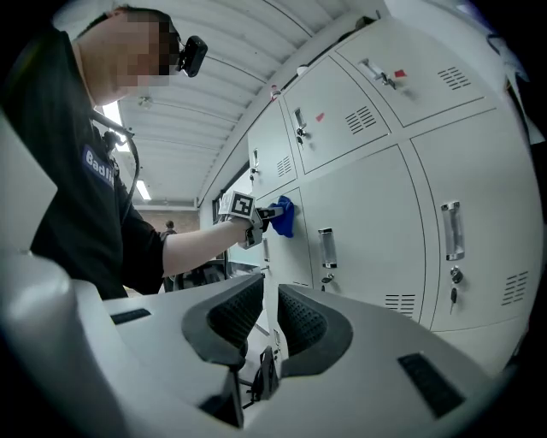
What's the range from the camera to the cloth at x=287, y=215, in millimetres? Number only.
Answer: 431
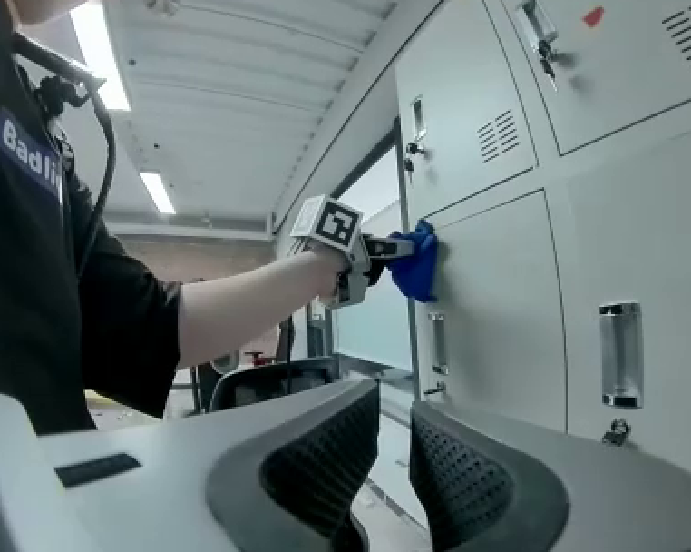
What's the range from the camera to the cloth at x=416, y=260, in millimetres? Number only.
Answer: 460
